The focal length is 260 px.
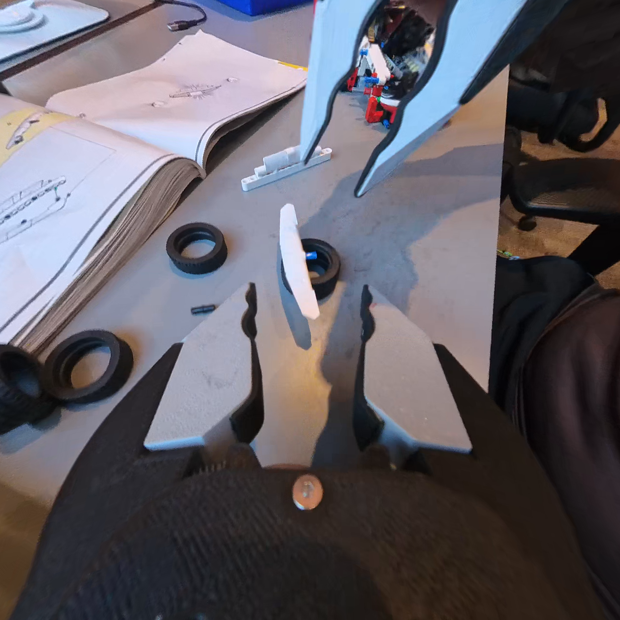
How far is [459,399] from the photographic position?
72mm

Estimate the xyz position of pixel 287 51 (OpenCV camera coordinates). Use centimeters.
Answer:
(-3.4, -38.8, 39.1)

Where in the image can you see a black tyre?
[323, 268]

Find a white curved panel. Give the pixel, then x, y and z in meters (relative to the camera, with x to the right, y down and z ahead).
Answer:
[296,261], at (-0.009, -0.032, 0.173)

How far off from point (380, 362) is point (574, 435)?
23.2cm

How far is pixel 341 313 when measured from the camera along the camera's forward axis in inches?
7.64

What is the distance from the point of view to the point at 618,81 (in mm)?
214

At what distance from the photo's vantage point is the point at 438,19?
4.52 inches

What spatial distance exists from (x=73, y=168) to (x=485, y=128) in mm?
433

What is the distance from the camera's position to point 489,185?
27.2 cm

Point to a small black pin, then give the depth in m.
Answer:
(202, 308), 0.184 m

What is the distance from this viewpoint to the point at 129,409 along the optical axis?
0.069 metres

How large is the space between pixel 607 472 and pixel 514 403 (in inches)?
2.99

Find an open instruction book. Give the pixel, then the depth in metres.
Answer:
[100,161], 0.199 metres

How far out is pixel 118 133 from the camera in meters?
0.225

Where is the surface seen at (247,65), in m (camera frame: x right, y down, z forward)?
(-0.087, -0.341, 0.362)

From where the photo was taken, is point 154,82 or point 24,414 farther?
point 154,82

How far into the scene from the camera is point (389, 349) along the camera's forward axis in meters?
0.089

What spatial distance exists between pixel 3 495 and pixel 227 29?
61.2 cm

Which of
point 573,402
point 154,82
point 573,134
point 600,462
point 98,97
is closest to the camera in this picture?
point 600,462

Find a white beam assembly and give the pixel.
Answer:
[285,168]

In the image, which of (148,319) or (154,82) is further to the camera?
(154,82)
